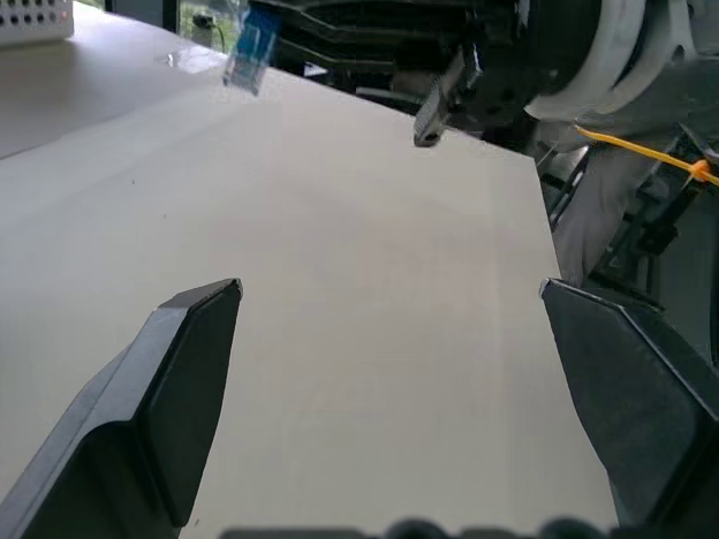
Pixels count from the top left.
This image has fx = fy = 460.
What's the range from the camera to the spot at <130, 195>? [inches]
About 12.3 inches.
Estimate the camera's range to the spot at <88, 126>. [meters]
About 0.374 meters.
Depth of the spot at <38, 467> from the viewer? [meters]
About 0.056 meters.
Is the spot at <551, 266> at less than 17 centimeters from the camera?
No.
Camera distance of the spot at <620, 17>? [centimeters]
About 14.0 centimeters.
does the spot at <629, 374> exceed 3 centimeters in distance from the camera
Yes.
